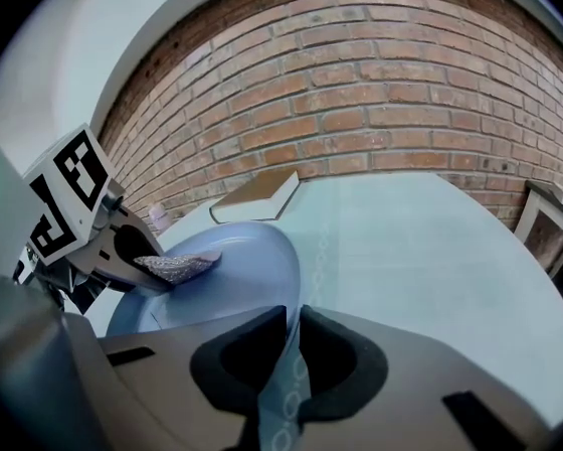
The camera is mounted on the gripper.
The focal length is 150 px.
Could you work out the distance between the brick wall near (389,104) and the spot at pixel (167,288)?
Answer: I'd say 23.1 inches.
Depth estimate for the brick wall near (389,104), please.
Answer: The brick wall near (389,104) sits about 10.8 inches away.
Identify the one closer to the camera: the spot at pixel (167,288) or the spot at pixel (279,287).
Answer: Pretty sure it's the spot at pixel (279,287).
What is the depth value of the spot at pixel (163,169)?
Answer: Its depth is about 24.0 inches.
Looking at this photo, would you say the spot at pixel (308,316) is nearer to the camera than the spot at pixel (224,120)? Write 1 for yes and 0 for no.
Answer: 1
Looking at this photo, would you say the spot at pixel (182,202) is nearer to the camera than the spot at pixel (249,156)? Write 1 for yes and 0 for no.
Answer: 0
